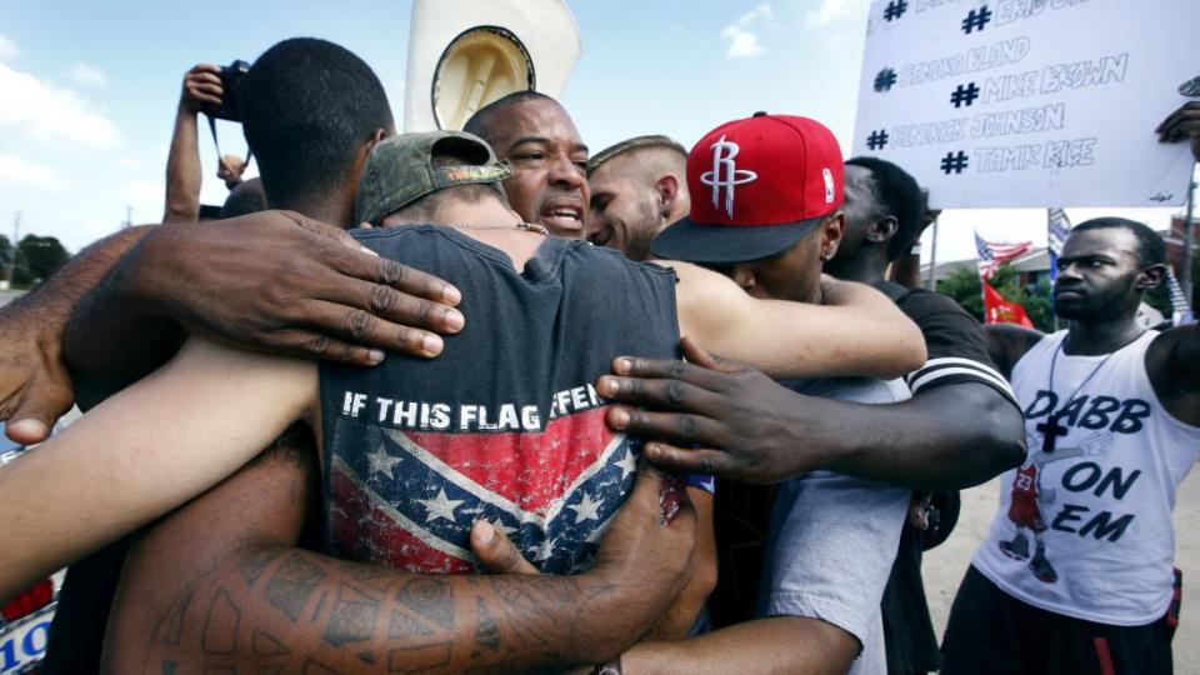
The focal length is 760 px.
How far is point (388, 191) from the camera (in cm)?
91.5
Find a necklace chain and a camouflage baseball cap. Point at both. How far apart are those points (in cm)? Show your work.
Necklace chain: pixel (501, 228), depth ≈ 85.9 cm
Camouflage baseball cap: pixel (419, 173), depth ≈ 90.1 cm
Difference in the image plane ≈ 12.5 cm
Depth difference = 90.1 - 85.9 = 4.2 cm
Distance = √(difference in the image plane² + depth difference²) = √(12.5² + 4.2²) = 13.2 cm
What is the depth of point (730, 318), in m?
0.870
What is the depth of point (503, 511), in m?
0.738
